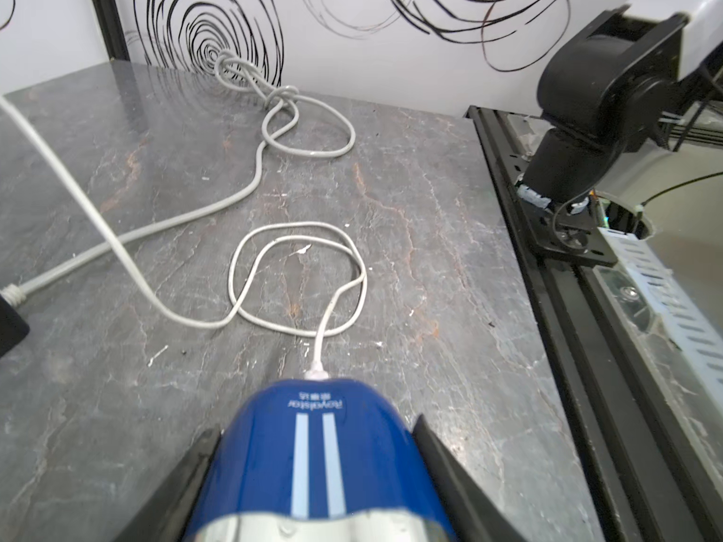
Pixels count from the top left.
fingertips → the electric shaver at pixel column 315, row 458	1.0 in.
